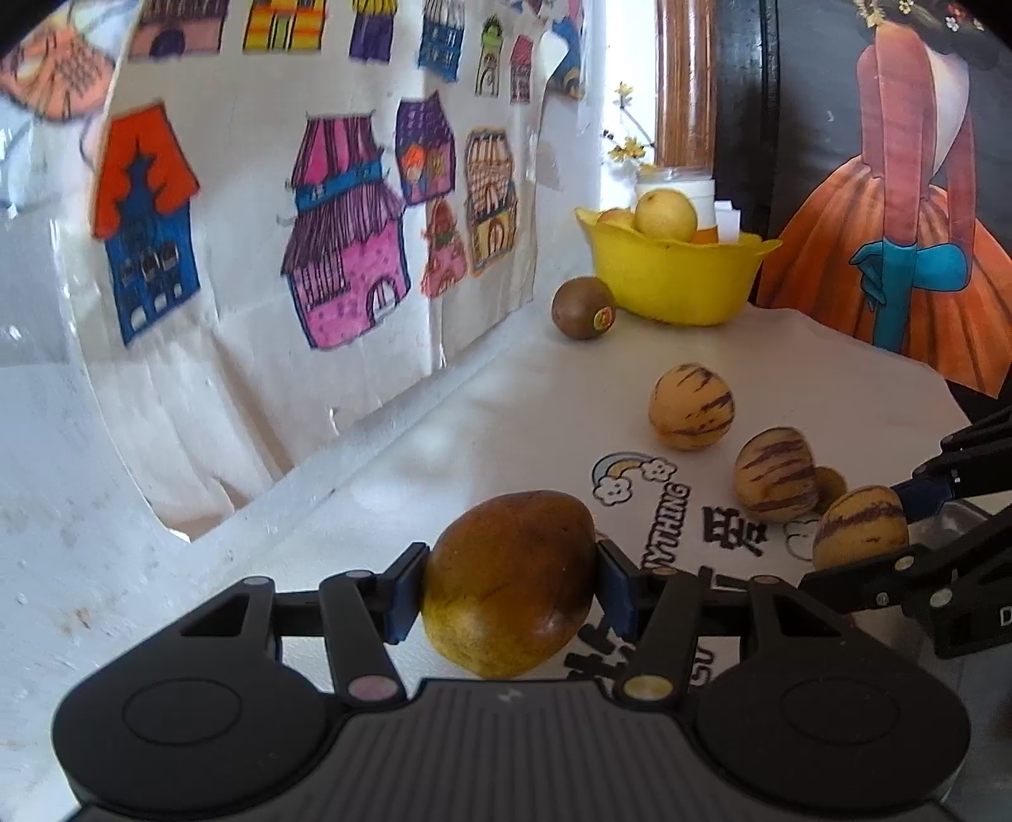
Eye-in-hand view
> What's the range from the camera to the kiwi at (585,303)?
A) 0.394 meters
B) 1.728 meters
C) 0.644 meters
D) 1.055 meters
A
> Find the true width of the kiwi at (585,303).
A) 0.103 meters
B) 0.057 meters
B
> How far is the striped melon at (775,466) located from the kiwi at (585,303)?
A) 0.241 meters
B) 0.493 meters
A
